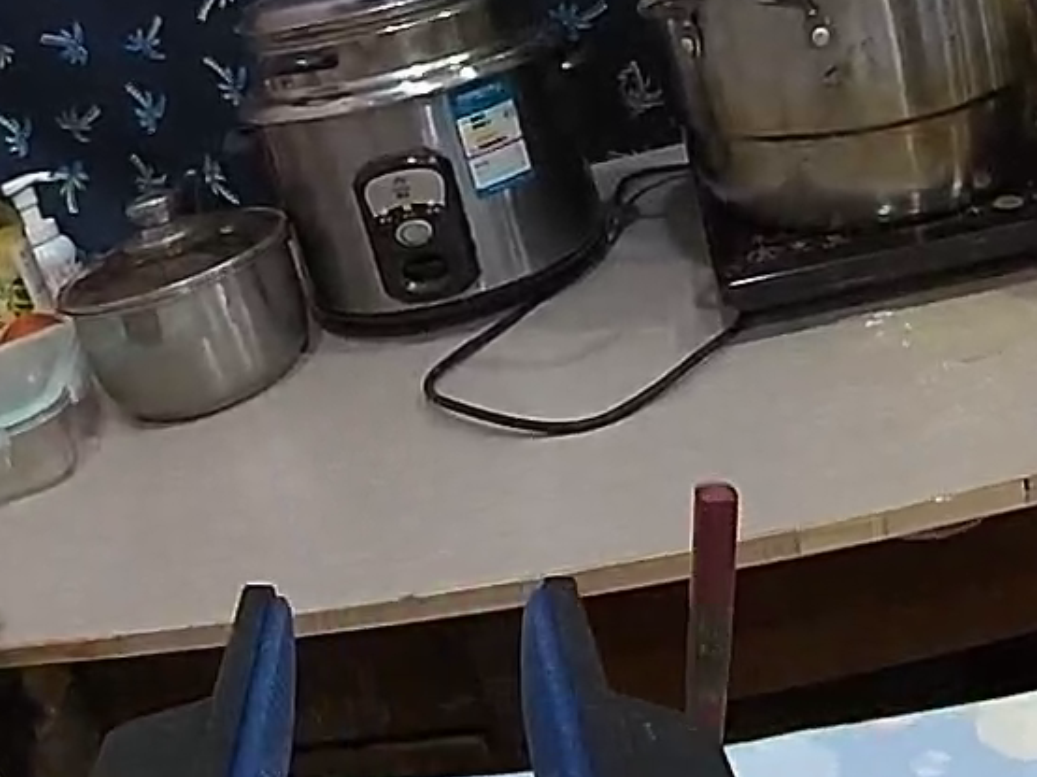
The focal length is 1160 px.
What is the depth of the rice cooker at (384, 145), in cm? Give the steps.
Real span ≈ 22.9 cm
Edges: (270, 173), (573, 99)
Span in pixels = sqrt((573 - 270)^2 + (173 - 99)^2) = 312 px
Depth = focal length * real span / span in pixels = 1160 * 22.9 / 312 = 85.1 cm
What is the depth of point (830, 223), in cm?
69.5
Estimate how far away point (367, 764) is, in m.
0.747
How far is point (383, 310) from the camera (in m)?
0.852
